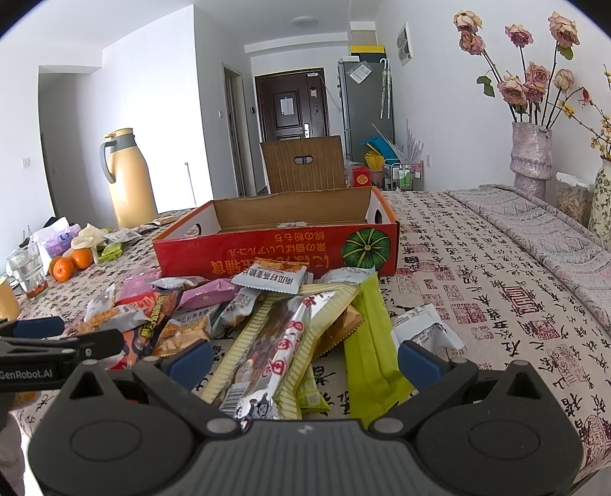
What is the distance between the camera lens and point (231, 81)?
3332mm

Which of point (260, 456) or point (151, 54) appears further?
point (151, 54)

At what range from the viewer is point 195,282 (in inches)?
12.75

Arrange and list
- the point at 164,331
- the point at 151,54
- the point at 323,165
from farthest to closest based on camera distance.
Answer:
the point at 151,54 > the point at 323,165 > the point at 164,331

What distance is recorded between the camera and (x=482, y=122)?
0.949m

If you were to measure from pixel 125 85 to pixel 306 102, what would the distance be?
2.950 metres

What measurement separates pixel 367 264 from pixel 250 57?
5107 millimetres

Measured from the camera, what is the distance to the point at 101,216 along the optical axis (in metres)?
3.008

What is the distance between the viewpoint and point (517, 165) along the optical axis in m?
0.576

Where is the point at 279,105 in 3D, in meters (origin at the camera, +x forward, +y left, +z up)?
(4.212, 0.459, 2.910)

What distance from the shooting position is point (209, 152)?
2711mm

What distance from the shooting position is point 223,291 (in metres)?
0.279

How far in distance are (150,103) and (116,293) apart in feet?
10.093

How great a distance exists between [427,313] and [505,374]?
0.532 feet

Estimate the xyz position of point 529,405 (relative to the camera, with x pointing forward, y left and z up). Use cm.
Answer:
(5.0, -5.7, -3.3)

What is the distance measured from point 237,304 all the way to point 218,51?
3.838 meters

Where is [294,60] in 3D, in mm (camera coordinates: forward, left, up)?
(3740, 207, 3590)

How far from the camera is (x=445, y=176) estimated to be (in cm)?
152.7

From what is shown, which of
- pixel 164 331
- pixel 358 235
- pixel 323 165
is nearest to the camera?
pixel 164 331

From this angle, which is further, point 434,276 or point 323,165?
point 323,165

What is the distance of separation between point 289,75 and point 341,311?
16.592ft

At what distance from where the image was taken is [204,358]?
0.115 metres

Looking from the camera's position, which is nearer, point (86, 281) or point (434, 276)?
point (434, 276)
